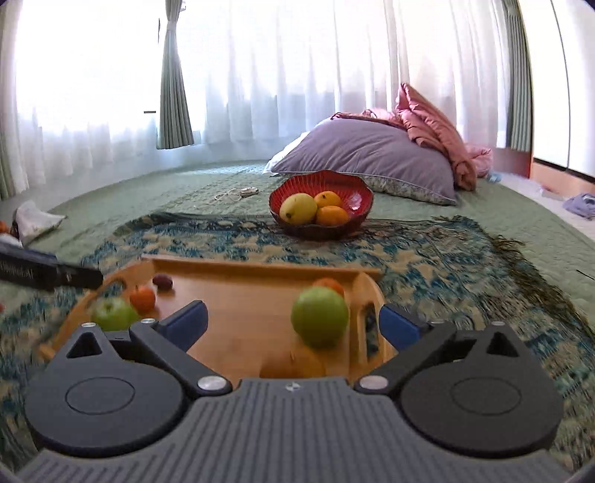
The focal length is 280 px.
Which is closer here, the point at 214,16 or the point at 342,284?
the point at 342,284

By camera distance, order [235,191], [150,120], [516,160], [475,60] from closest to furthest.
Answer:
[235,191], [475,60], [516,160], [150,120]

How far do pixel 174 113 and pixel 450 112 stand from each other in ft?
5.60

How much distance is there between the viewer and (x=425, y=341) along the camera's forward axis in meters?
0.07

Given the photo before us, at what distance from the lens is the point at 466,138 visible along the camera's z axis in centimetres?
134.0

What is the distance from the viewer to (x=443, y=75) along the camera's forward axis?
126.2 cm

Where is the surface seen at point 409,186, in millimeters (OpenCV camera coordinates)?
(349, -155, 793)

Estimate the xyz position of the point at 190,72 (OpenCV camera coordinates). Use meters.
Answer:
(-0.703, -1.107, 1.527)

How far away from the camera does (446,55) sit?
1193 mm

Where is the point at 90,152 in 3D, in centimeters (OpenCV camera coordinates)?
(-104.9, -43.1, 108.4)

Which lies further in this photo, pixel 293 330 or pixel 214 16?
pixel 214 16

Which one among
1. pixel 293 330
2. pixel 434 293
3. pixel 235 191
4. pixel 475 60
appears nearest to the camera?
pixel 293 330

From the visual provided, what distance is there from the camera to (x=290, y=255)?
0.46 metres

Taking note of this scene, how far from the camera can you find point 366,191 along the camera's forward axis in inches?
22.81

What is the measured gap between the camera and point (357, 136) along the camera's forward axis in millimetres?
944

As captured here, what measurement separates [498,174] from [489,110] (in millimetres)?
503

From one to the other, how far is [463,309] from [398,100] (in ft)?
3.42

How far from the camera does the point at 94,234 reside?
0.61 metres

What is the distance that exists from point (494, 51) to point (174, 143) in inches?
83.66

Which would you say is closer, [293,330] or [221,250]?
[293,330]

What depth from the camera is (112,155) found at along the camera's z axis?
1.25 m

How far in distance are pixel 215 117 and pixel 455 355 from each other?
1.89 m

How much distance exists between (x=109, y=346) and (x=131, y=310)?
0.726 feet
